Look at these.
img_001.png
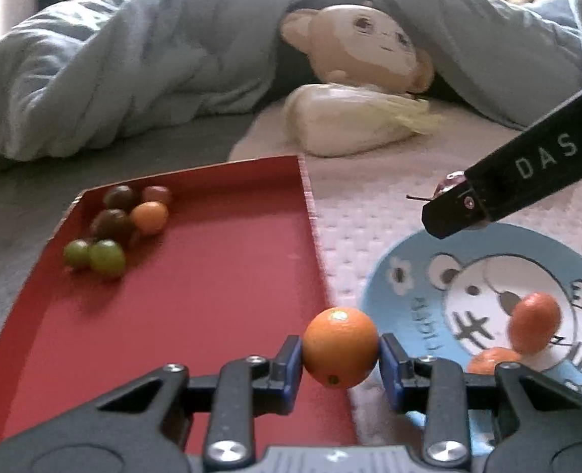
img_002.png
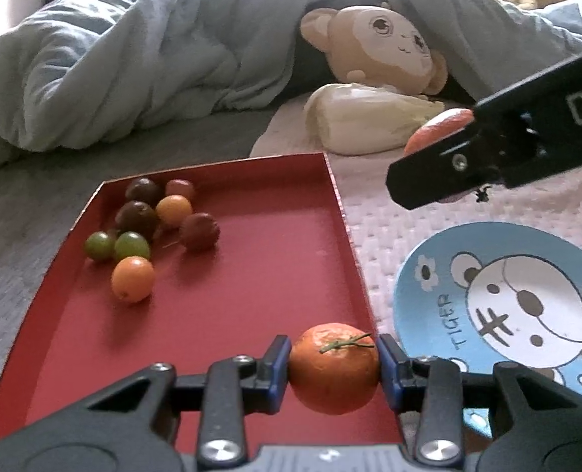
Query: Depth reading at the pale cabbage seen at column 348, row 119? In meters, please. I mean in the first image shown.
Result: 0.390
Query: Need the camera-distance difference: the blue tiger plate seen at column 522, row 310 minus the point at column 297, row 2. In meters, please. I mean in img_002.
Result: -0.246
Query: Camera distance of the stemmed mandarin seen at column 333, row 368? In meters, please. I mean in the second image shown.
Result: 0.120
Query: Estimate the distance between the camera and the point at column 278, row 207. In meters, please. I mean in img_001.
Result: 0.335
